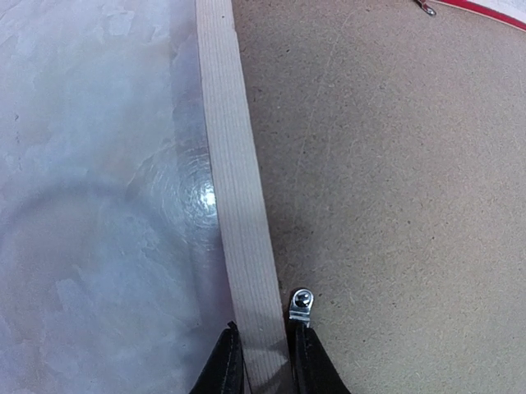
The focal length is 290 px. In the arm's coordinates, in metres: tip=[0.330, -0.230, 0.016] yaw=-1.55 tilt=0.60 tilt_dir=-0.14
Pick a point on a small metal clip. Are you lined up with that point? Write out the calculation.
Small metal clip: pixel (302, 300)
Spot straight below the gripper: (266, 338)
Error right in the picture ~ 0.014 m
Error up in the picture ~ 0.014 m
Picture right, in the arm's axes = (cos(yaw), sin(yaw)) = (cos(-1.55), sin(-1.55)) = (0.021, -1.000)
Picture up, in the arm's axes = (-sin(yaw), cos(yaw)) = (1.000, 0.021)
Move = error right * picture right + error up * picture up = 0.014 * (0.021, -1.000) + 0.014 * (1.000, 0.021) = (0.014, -0.014) m
New position = tip + move = (0.330, -0.230) + (0.014, -0.014) = (0.344, -0.244) m
Distance to move = sqrt(0.014**2 + (-0.014)**2) = 0.01980 m
Lined up (within 0.02 m)? 0.01980 < 0.02, so yes
